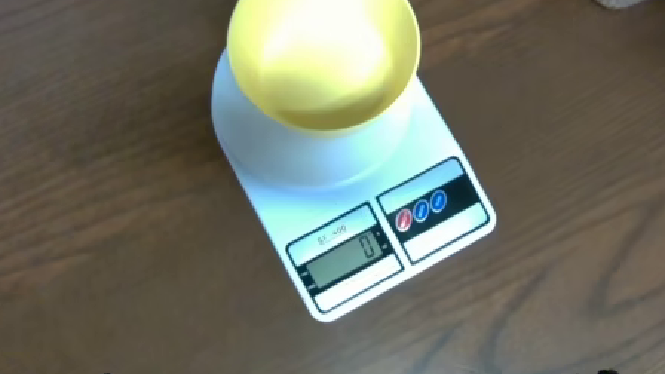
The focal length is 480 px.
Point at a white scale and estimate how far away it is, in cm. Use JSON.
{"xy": [367, 196], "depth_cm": 34.5}
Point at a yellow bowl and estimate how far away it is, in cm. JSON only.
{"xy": [324, 28], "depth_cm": 33.8}
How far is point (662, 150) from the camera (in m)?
0.379
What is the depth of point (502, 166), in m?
0.373
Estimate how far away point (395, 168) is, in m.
0.348
